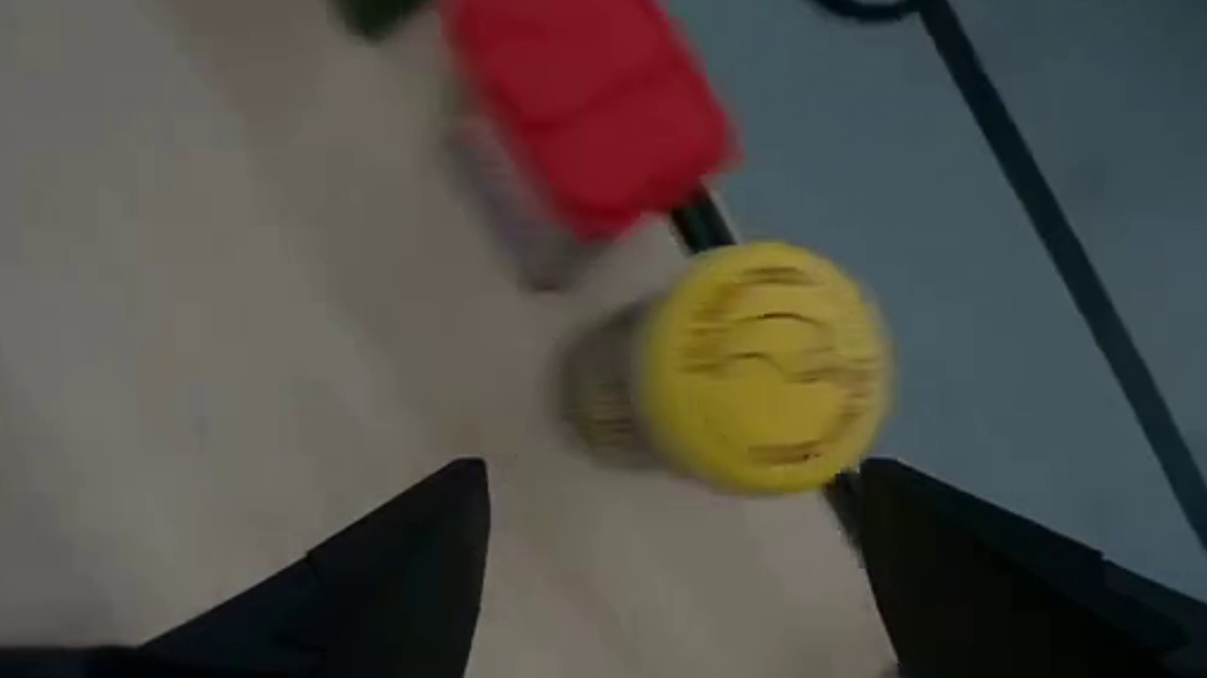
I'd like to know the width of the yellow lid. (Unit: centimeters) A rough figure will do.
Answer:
5 cm.
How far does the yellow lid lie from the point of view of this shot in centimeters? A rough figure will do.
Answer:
14 cm.
